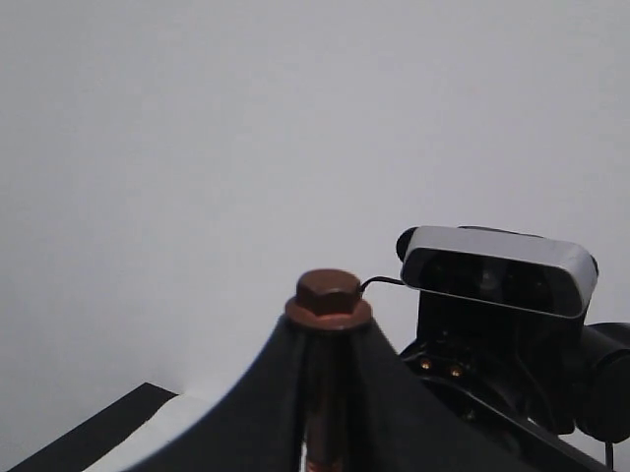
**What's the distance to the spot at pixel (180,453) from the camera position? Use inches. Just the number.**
2.5

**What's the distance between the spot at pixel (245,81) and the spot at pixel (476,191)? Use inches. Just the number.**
13.3

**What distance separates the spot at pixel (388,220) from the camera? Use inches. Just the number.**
25.6

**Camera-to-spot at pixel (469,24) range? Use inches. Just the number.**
22.3

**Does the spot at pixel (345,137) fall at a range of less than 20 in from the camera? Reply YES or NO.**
NO

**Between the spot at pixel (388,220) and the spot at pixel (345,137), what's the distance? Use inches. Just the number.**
4.9

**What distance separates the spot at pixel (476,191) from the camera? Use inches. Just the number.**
23.7

